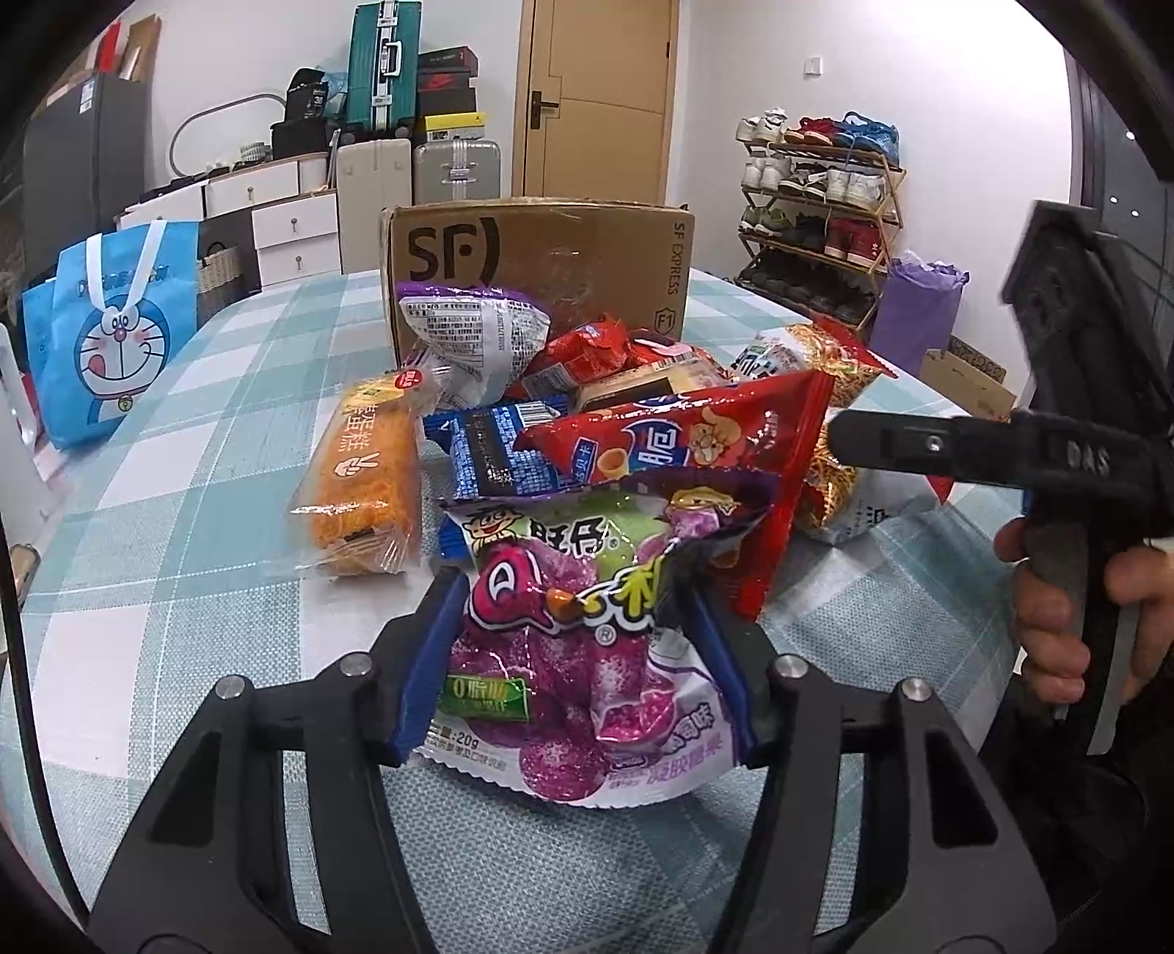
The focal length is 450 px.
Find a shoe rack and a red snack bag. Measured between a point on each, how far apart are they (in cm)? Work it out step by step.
Shoe rack: pixel (886, 216), depth ≈ 143.7 cm
Red snack bag: pixel (593, 349), depth ≈ 27.4 cm
Offset in the image plane ≈ 171.8 cm
Depth offset = 143.7 - 27.4 = 116.3 cm
Straight-line distance = sqrt(offset in the image plane^2 + depth offset^2) = sqrt(171.8^2 + 116.3^2) = 207.5 cm
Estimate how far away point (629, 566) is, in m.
0.109
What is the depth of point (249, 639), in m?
0.140
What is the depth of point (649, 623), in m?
0.104
